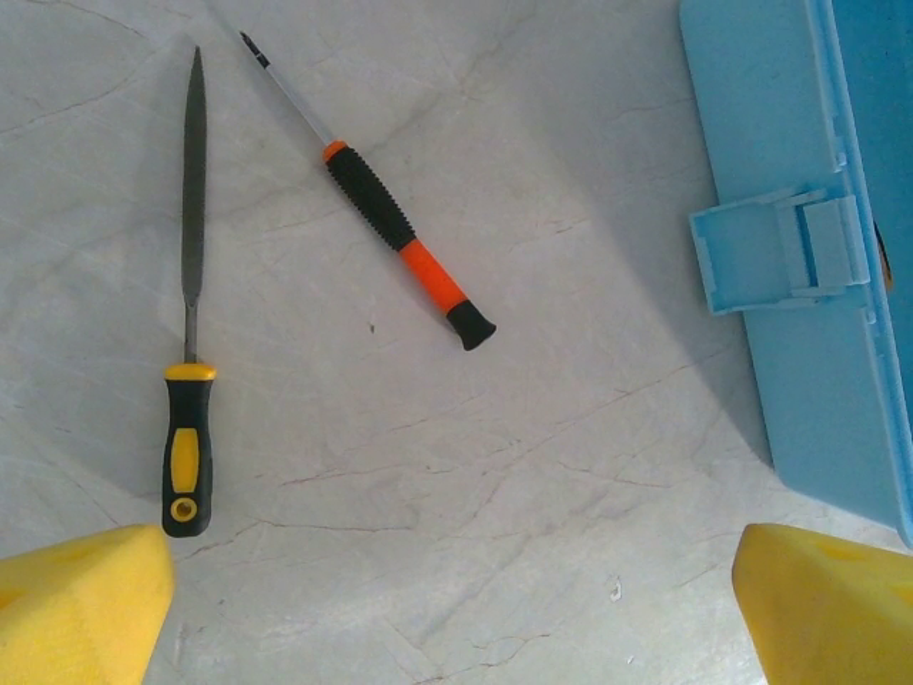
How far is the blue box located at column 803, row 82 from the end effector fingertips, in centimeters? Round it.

21 centimeters

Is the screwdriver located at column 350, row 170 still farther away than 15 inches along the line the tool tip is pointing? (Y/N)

N

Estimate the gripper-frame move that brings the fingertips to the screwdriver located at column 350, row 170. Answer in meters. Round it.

0.04 meters left, 0.04 meters up and 0.15 meters forward

